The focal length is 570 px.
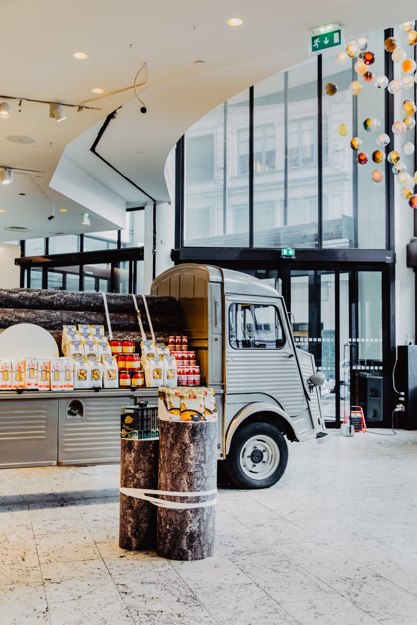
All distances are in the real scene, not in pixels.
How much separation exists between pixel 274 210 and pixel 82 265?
14.9ft

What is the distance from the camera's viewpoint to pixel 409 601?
3.22 m

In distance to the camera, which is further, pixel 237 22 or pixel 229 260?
pixel 229 260

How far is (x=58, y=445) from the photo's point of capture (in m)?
4.93

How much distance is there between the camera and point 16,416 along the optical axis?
189 inches

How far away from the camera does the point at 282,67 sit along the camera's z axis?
19.7 ft

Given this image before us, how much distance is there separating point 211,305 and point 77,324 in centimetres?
134

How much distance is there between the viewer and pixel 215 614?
3037 mm

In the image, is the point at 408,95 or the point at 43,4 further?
the point at 408,95

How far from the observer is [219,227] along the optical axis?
35.3 feet

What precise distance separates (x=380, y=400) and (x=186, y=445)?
755 cm

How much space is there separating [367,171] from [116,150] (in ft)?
16.1

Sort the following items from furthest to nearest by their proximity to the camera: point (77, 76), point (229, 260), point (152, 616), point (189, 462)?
point (229, 260) → point (77, 76) → point (189, 462) → point (152, 616)

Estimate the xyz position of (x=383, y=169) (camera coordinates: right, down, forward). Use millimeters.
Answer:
(3355, -2745, 10961)

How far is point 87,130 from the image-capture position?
7.62 m

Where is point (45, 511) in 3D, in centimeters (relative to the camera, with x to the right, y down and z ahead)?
(-142, 174, 498)

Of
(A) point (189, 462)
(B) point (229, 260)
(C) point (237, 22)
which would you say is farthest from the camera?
(B) point (229, 260)

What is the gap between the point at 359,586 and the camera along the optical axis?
344cm

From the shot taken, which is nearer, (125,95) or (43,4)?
(43,4)

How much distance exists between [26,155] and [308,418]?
16.8 ft

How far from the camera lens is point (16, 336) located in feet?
17.0

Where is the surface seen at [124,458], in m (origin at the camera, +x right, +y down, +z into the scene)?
(-0.61, 1.06, 4.14)

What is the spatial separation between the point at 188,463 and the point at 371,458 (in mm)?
4615
